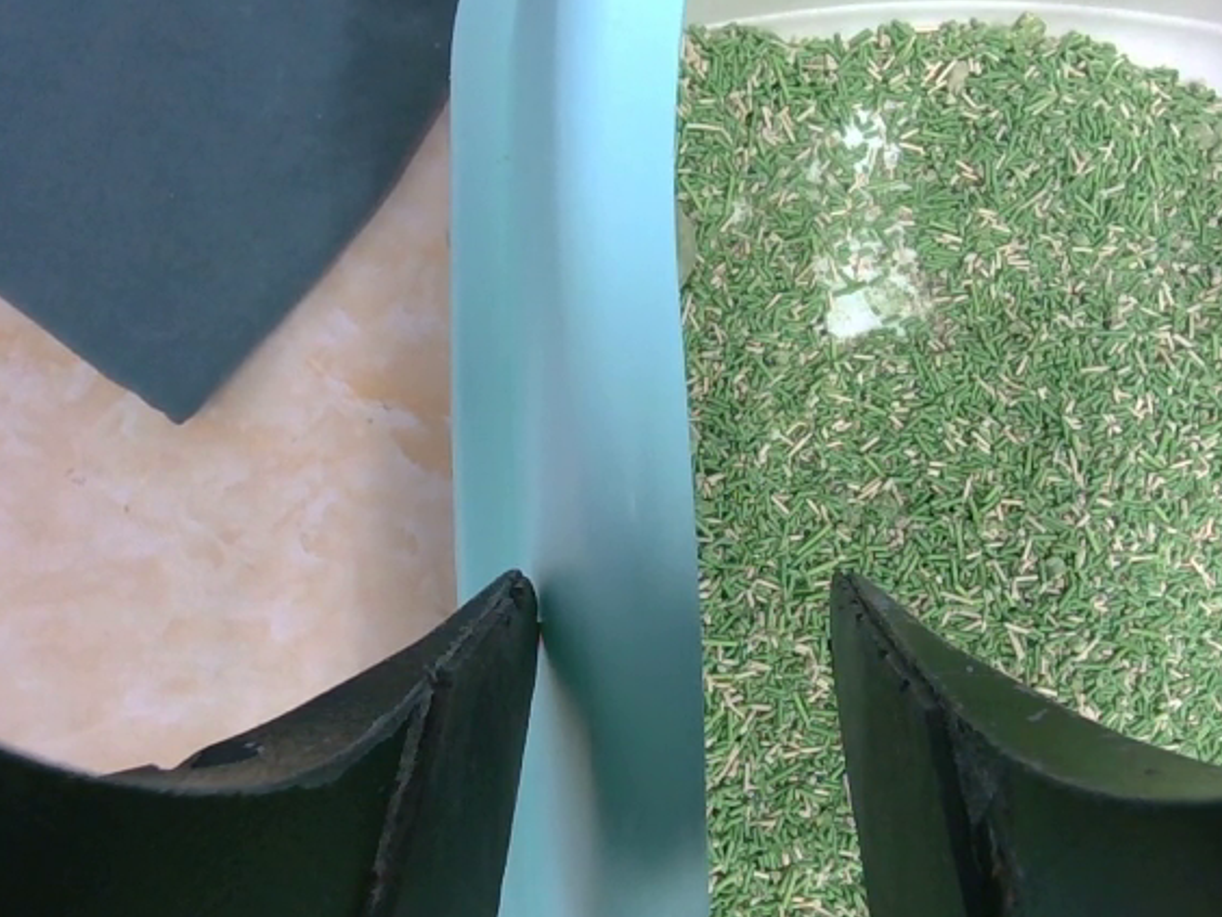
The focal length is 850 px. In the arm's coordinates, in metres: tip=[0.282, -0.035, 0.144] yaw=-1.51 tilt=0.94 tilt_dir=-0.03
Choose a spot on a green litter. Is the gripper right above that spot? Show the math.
Green litter: pixel (1023, 300)
Where the gripper would land: (685, 595)
Gap right in the image ≈ 0.126 m
Gap up in the image ≈ 0.091 m
Image right, in the arm's axes = (cos(yaw), sin(yaw)) = (cos(-1.51), sin(-1.51)) = (0.061, -0.998)
Image up, in the arm's axes = (-sin(yaw), cos(yaw)) = (0.998, 0.061)
Move = gap right · image right + gap up · image up = 0.126 · (0.061, -0.998) + 0.091 · (0.998, 0.061) = (0.099, -0.120) m
New position = tip + move = (0.282, -0.035) + (0.099, -0.120) = (0.381, -0.155) m
Length of the move = √(0.099² + (-0.120)²) = 0.156 m
Lined up (within 0.02 m)? 0.156 ≥ 0.02, so no
